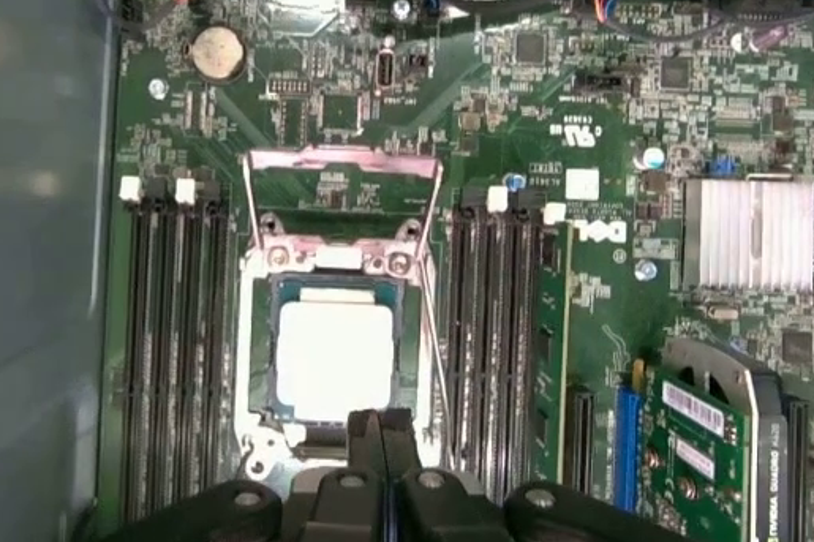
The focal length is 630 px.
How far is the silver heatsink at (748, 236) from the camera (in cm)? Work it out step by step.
Physical size ≈ 4.1 cm
Edges: (748, 289), (750, 183)
Size in the image = √((750 − 748)² + (289 − 183)²) = 106 px
Depth = focal length × physical size / size in the image = 630 × 4.1 / 106 = 24.4 cm
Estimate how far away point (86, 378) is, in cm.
23.7
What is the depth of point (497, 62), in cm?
24.9
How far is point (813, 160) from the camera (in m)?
0.247
